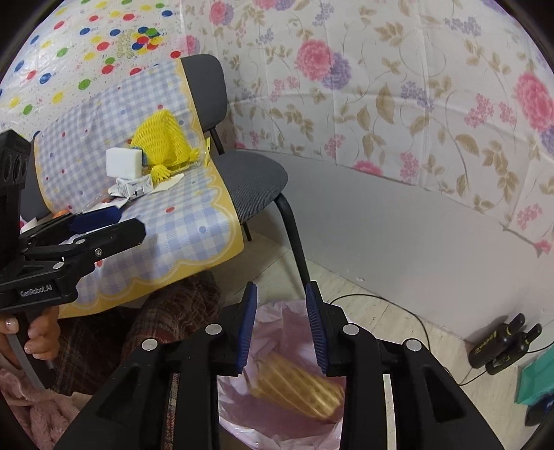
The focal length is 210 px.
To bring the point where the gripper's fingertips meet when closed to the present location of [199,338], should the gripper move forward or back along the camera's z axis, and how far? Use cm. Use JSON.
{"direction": "back", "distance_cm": 5.9}

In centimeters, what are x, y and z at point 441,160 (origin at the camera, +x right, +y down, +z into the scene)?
(32.0, -14.9, 31.0)

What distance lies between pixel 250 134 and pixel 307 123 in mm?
252

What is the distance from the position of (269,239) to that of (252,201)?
663 millimetres

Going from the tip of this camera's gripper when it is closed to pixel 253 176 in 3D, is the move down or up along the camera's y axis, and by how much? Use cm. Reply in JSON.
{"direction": "up", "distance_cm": 13.7}

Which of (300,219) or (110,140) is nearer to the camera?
(110,140)

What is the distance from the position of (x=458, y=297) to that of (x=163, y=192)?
767 millimetres

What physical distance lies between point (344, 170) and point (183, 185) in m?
0.38

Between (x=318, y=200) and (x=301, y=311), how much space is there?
36.8 cm

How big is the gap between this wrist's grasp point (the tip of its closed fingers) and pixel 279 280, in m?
0.66

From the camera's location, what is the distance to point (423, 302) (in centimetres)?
50.8

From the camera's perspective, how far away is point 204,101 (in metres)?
0.49

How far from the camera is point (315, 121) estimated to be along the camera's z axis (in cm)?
47.5

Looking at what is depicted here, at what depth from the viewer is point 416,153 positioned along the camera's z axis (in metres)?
0.35

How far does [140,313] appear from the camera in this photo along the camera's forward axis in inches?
12.36

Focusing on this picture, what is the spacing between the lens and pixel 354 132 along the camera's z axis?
0.42 metres

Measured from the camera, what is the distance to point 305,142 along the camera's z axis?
537 millimetres

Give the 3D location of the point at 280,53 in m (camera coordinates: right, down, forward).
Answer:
(0.003, -0.480, 0.407)

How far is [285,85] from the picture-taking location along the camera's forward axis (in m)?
0.47

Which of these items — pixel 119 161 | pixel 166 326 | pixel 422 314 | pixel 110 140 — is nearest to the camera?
pixel 166 326

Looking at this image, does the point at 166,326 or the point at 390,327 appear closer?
the point at 166,326

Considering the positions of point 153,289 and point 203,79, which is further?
point 203,79

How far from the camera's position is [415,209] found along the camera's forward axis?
1.353ft

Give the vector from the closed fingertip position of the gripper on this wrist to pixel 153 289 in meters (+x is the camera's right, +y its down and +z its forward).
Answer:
(-0.183, 0.040, 0.135)

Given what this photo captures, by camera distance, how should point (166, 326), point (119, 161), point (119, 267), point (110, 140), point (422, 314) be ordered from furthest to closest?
point (422, 314), point (110, 140), point (119, 161), point (166, 326), point (119, 267)

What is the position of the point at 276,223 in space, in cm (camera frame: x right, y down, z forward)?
(-1.1, -5.2, 86.3)

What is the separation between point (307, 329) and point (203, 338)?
0.961 feet
